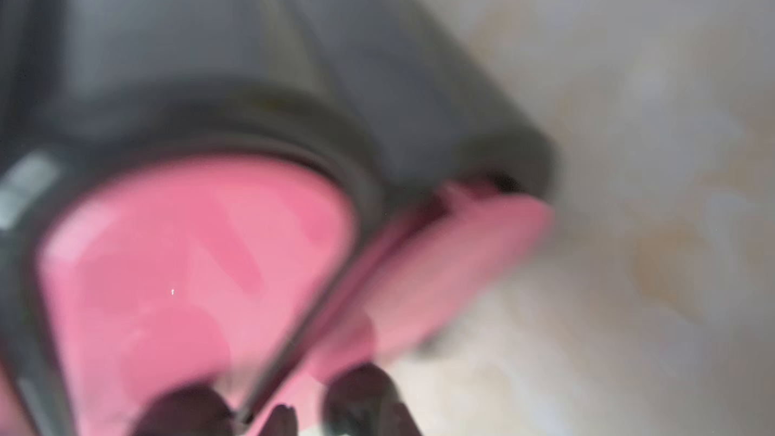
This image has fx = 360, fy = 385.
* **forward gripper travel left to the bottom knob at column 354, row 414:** 0.009 metres
